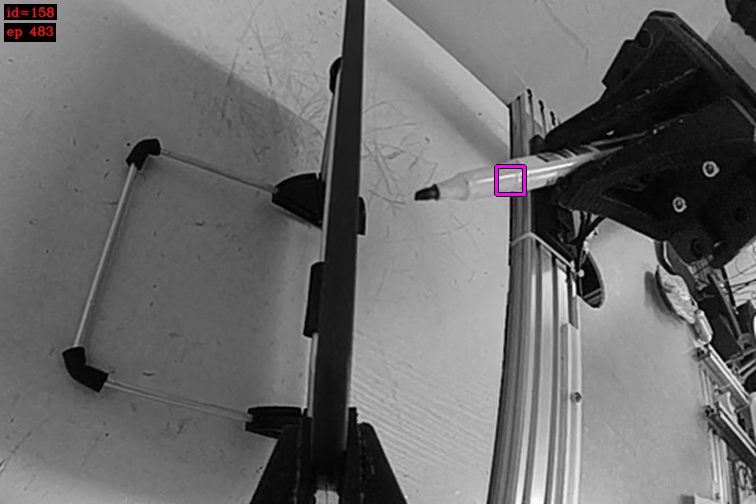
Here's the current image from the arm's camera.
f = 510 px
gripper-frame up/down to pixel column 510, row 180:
25 millimeters up.
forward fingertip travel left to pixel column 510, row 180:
69 millimeters.
